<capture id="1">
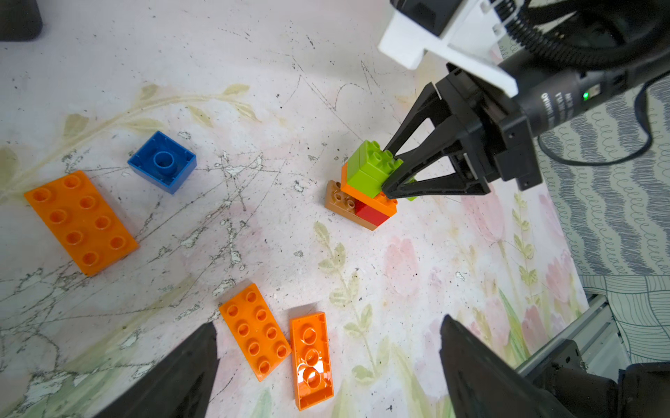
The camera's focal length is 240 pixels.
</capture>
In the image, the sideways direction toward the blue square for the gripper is left.
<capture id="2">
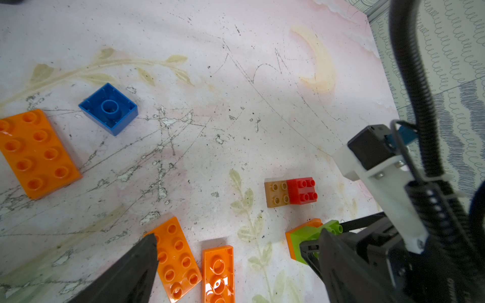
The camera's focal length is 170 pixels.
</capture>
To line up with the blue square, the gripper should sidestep left.
